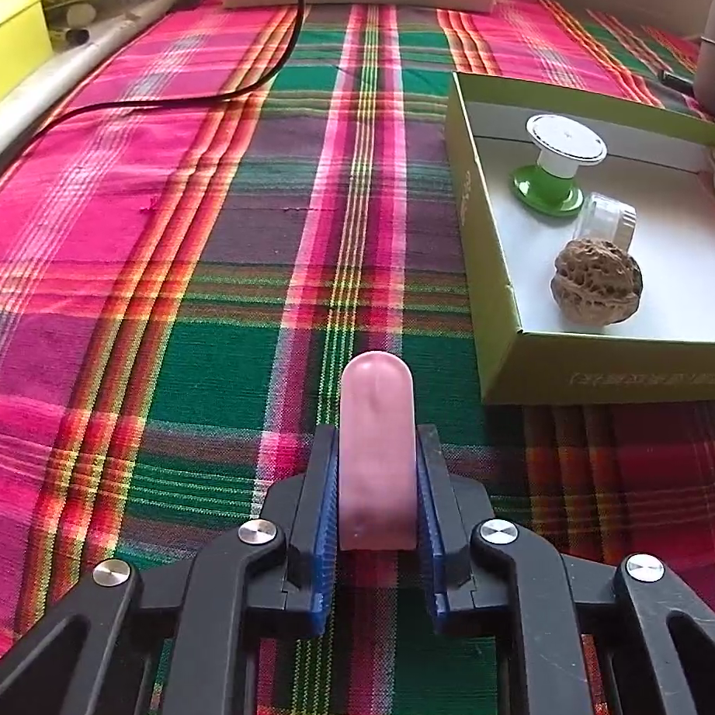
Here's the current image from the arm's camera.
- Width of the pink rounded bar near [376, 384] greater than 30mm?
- No
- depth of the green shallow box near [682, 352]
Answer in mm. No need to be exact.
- The depth is 109mm.
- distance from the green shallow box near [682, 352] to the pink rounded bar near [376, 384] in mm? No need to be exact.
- 82mm or so.
